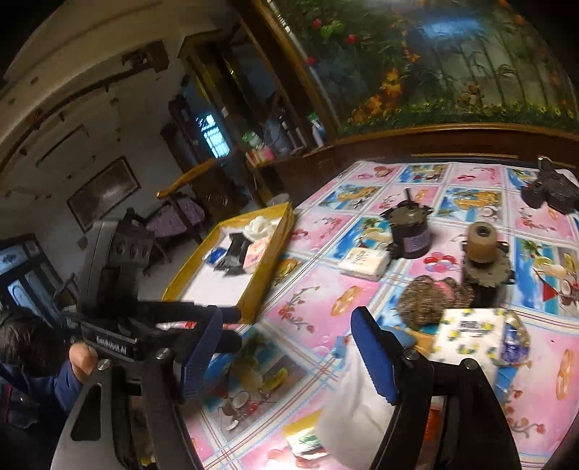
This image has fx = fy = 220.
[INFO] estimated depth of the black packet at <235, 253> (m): 0.45
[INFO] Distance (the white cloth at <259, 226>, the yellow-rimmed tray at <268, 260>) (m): 0.12
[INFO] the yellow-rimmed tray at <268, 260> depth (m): 0.39
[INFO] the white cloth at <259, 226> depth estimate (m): 0.48
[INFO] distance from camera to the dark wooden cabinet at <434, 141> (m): 0.91
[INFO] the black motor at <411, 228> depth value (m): 0.25
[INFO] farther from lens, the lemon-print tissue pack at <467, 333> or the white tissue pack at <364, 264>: white tissue pack
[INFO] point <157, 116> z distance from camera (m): 3.53
